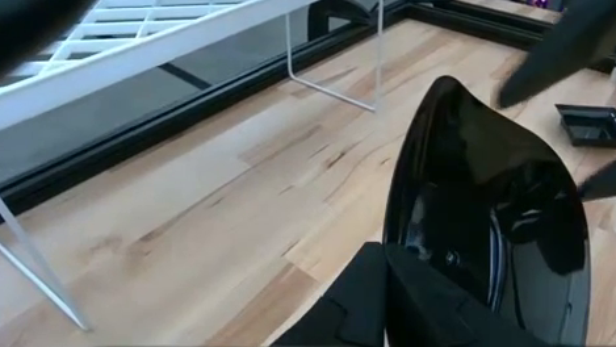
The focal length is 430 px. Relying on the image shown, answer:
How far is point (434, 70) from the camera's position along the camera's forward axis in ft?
1.743

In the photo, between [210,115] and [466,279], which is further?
[210,115]

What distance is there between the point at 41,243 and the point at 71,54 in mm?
163

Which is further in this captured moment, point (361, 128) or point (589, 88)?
point (589, 88)

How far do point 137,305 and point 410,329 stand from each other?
0.250 metres

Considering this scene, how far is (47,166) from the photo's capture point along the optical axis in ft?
1.243

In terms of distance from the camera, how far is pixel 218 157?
40.4 centimetres

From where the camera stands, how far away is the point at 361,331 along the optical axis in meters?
0.061

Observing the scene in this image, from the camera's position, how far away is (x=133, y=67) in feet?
0.724

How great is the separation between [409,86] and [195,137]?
0.818 ft

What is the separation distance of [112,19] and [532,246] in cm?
27.2

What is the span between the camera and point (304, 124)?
17.39 inches

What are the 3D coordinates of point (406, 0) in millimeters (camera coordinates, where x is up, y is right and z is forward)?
(277, 159, 680)

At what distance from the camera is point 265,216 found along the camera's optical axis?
34.0cm

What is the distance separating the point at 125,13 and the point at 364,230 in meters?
0.218

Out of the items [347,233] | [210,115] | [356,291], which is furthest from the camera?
[210,115]

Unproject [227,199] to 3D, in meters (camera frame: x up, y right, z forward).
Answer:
(-0.021, -0.065, 0.357)

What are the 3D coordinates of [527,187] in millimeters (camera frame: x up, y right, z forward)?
(-5, 76, 142)

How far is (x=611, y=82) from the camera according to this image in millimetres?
490

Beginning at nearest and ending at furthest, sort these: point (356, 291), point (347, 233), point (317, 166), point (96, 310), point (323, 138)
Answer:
point (356, 291), point (96, 310), point (347, 233), point (317, 166), point (323, 138)

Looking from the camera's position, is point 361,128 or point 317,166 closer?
point 317,166

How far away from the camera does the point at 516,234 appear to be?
0.139 meters

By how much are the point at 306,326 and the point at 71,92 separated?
0.185 m
